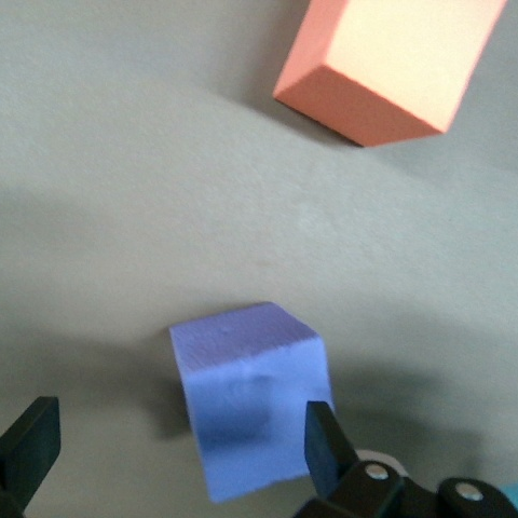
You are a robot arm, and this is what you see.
True or false: from the camera, it is false that the orange block @ [390, 65] is left of the purple block @ [250, 410]? Return JSON.
Answer:
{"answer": "true"}
Which way in the image would the purple block @ [250, 410] need to slide to cover the orange block @ [390, 65], right or left? Return JSON.
Answer:
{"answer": "right"}
If this photo were flipped upside down, would the orange block @ [390, 65] appear below the purple block @ [250, 410]? Return JSON.
Answer:
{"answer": "yes"}
